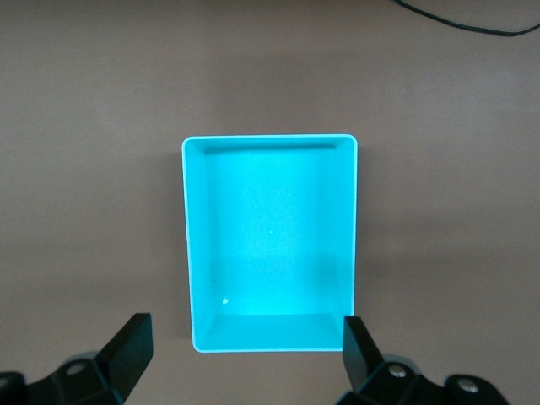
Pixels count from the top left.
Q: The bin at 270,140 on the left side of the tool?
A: no
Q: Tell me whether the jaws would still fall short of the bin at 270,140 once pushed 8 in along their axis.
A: yes
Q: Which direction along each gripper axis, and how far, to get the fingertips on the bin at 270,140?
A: 0.4 in to the right / 4.5 in up / 12.7 in forward
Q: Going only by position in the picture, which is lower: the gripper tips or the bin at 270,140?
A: the gripper tips
